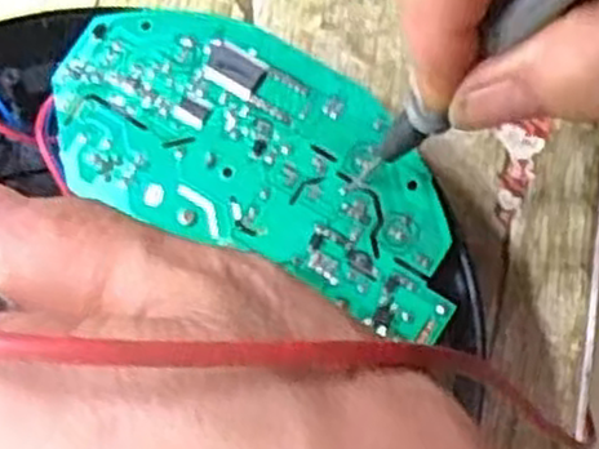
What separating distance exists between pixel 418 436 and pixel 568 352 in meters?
0.185

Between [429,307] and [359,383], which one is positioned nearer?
[359,383]

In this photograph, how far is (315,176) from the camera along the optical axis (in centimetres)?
29.2

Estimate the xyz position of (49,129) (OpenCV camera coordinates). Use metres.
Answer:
(-0.079, -0.030, 0.311)

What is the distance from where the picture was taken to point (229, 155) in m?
0.298

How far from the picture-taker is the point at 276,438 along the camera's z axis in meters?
0.128

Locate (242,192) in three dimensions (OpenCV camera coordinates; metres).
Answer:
(-0.017, -0.010, 0.295)

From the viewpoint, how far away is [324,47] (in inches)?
13.70

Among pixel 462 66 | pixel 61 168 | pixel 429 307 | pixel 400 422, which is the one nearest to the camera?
pixel 400 422

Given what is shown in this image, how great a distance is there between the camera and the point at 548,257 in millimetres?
316

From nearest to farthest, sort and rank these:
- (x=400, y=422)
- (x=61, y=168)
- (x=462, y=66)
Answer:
(x=400, y=422)
(x=462, y=66)
(x=61, y=168)

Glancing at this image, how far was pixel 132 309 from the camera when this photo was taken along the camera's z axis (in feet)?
0.499

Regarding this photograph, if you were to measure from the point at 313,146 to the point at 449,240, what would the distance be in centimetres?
5.0

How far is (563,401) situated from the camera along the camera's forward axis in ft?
0.983

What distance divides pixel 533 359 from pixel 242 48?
0.135 meters

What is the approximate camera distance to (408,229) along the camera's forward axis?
28.4 cm

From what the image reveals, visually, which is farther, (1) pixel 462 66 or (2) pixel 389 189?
(2) pixel 389 189

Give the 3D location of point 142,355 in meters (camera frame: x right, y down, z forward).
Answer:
(-0.020, 0.017, 0.126)

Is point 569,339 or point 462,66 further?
point 569,339

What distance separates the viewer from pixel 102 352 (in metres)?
0.124

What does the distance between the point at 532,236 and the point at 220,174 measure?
0.105m

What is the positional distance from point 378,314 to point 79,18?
0.139 metres
